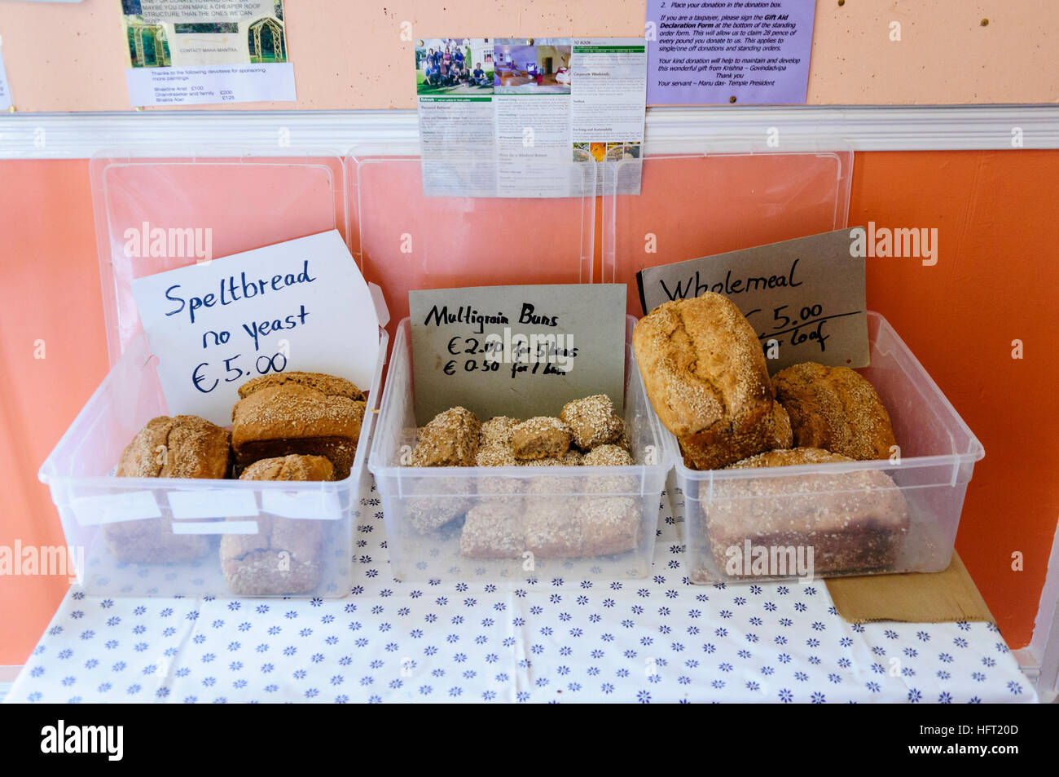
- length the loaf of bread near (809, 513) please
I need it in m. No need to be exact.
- 0.22 meters
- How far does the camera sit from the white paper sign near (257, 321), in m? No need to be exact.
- 1.39 meters
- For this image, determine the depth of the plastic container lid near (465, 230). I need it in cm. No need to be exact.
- 141 centimeters
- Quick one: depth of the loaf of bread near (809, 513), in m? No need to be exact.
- 1.18 meters
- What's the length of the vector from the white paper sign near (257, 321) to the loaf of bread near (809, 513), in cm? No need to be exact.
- 70 centimeters
